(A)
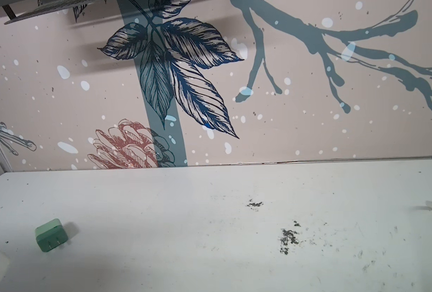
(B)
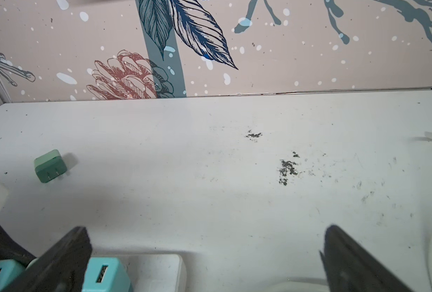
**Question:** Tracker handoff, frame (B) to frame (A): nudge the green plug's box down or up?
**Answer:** down

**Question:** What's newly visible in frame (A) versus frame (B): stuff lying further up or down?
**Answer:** up

